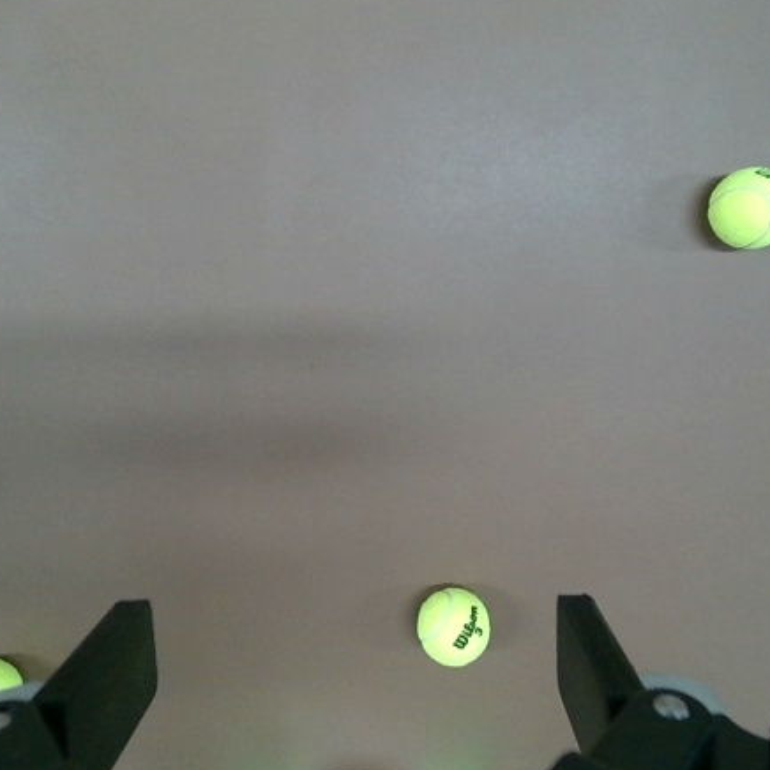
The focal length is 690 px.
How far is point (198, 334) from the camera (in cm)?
62.9
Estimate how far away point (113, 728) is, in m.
0.130
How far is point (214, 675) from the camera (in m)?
0.695
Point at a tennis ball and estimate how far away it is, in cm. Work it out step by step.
Pixel: (753, 209)
Edge pixels: (753, 166), (753, 248)
Size in the image = 248 - 166 = 82 px
Actual size ≈ 6.6 cm
Distance from the camera = focal length · actual size / size in the image = 690 · 6.6 / 82 = 55.5 cm
